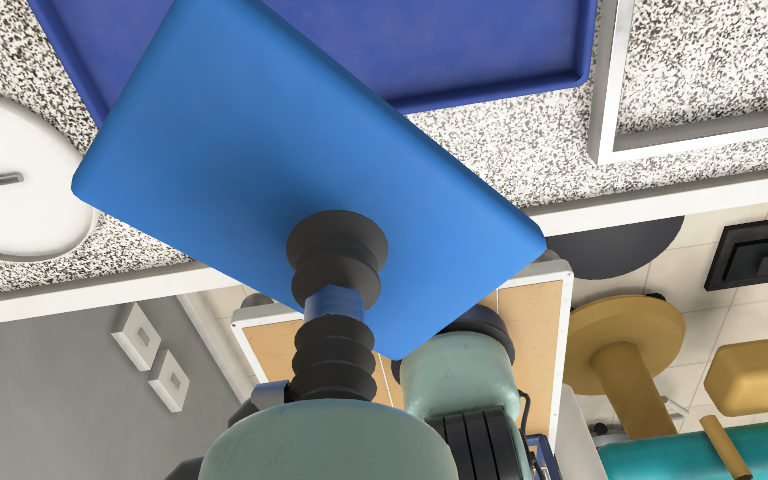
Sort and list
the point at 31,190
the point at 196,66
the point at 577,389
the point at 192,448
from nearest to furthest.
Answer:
the point at 196,66 → the point at 31,190 → the point at 192,448 → the point at 577,389

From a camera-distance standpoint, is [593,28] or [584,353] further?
[584,353]

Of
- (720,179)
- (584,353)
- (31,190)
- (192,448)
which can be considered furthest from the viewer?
(584,353)

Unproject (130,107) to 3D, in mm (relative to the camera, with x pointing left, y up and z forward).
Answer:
(49, 26, 99)

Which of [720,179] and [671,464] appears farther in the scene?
[671,464]

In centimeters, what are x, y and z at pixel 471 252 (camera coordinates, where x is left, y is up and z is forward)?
(-2.2, -0.3, 12.7)

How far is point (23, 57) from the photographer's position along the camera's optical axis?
519 millimetres

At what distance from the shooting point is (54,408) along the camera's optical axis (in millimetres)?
1181

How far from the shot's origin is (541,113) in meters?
0.592

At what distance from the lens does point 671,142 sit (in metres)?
0.588

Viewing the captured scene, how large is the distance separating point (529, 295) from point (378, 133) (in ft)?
2.048

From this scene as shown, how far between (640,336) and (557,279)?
5.489 ft

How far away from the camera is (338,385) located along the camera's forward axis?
3.47 inches

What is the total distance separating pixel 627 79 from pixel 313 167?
0.569 m

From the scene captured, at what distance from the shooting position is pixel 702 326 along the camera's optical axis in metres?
2.294

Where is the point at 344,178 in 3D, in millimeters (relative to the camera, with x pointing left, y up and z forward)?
(9, 13, 111)

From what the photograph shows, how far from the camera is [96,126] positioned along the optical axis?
537 millimetres

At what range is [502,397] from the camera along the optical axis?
0.618 m

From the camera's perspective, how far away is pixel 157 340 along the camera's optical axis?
161.0 centimetres

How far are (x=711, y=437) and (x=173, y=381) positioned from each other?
165.2 cm

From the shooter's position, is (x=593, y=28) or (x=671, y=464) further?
(x=671, y=464)

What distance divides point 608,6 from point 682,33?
10.2cm

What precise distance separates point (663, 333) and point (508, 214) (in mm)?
2292
